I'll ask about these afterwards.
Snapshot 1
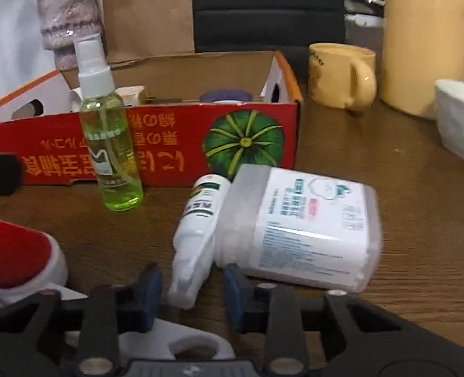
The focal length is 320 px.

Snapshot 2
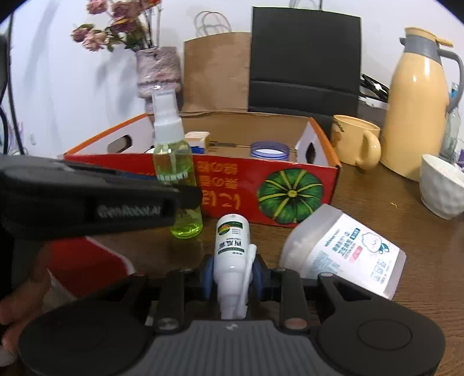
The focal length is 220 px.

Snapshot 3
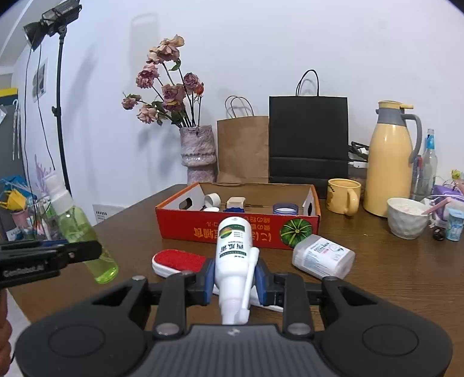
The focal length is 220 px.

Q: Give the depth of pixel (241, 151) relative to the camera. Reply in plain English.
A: The distance between the camera and pixel (241, 151) comes out to 793 millimetres.
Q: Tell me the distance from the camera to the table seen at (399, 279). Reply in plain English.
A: The depth of the table seen at (399, 279) is 267 millimetres.
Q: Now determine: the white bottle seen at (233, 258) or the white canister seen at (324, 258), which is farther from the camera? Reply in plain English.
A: Of the white bottle seen at (233, 258) and the white canister seen at (324, 258), the camera is farther from the white canister.
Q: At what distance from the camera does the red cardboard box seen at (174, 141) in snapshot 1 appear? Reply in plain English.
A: The red cardboard box seen at (174, 141) in snapshot 1 has a depth from the camera of 235 millimetres.
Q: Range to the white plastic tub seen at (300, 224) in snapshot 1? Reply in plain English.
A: From the lens, the white plastic tub seen at (300, 224) in snapshot 1 is about 155 millimetres away.
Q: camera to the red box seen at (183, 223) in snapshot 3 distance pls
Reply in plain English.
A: From the lens, the red box seen at (183, 223) in snapshot 3 is about 441 millimetres away.
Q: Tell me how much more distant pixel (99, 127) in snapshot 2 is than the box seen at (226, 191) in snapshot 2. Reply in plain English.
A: The depth offset of pixel (99, 127) in snapshot 2 relative to the box seen at (226, 191) in snapshot 2 is 612 millimetres.
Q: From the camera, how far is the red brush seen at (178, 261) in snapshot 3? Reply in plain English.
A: Looking through the camera, the red brush seen at (178, 261) in snapshot 3 is about 331 millimetres away.
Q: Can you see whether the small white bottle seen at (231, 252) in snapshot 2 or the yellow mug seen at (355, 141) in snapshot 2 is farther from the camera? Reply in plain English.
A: For the small white bottle seen at (231, 252) in snapshot 2 versus the yellow mug seen at (355, 141) in snapshot 2, the deeper object is the yellow mug.
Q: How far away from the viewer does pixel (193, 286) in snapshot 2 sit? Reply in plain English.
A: The estimated depth of pixel (193, 286) in snapshot 2 from the camera is 86 millimetres.
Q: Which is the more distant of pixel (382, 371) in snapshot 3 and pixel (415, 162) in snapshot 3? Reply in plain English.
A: Out of pixel (382, 371) in snapshot 3 and pixel (415, 162) in snapshot 3, the one further from the camera is pixel (415, 162) in snapshot 3.
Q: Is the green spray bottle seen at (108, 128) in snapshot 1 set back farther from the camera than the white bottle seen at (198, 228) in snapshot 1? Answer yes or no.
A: yes
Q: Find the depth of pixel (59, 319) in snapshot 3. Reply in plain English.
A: Looking through the camera, pixel (59, 319) in snapshot 3 is about 44 millimetres away.
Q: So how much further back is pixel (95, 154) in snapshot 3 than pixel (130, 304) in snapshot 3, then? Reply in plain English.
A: Depth-wise, pixel (95, 154) in snapshot 3 exceeds pixel (130, 304) in snapshot 3 by 1121 millimetres.
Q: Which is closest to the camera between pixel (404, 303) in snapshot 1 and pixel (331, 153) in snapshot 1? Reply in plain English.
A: Checking pixel (404, 303) in snapshot 1 against pixel (331, 153) in snapshot 1, the one with less depth is pixel (404, 303) in snapshot 1.
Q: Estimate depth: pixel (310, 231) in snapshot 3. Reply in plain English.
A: The camera sees pixel (310, 231) in snapshot 3 at a depth of 374 millimetres.
